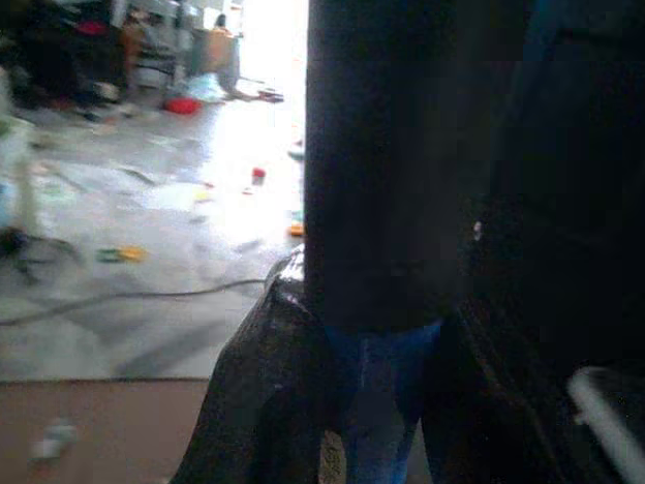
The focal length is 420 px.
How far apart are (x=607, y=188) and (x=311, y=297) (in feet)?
3.225

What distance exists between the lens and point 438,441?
0.242 ft

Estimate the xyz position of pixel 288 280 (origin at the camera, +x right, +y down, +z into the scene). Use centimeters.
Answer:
(-0.5, 0.6, 7.0)

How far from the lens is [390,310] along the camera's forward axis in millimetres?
62

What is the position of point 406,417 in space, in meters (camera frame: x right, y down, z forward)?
(0.015, 0.031, 0.075)

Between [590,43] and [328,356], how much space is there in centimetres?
97.7

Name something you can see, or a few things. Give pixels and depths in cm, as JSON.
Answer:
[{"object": "blue broom handle", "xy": [381, 410], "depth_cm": 7.2}]

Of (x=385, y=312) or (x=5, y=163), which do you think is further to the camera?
(x=5, y=163)

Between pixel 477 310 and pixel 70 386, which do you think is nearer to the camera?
pixel 477 310

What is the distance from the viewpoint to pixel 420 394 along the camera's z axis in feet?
0.242

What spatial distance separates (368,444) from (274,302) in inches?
1.25

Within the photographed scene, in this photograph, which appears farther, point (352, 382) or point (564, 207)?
point (564, 207)

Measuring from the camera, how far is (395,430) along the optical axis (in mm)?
75

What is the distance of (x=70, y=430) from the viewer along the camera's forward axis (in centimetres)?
89.7

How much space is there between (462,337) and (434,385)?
12 mm

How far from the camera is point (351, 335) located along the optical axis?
6.5cm

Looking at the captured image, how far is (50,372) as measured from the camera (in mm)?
1010

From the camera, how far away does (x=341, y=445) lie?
74 mm
